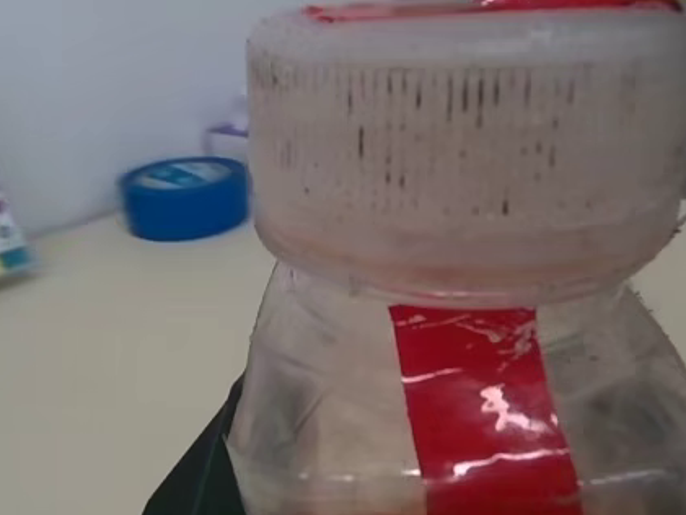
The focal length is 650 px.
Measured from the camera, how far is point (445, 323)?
0.061 m

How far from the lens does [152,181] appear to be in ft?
2.054

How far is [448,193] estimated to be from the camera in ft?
0.190

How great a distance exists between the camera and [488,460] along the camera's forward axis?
0.181 feet

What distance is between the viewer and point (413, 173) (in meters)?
0.058

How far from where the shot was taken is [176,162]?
673 millimetres

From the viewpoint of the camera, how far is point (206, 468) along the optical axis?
6.8 centimetres

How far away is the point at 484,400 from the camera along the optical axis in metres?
0.058

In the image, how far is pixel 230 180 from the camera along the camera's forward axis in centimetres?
61.6
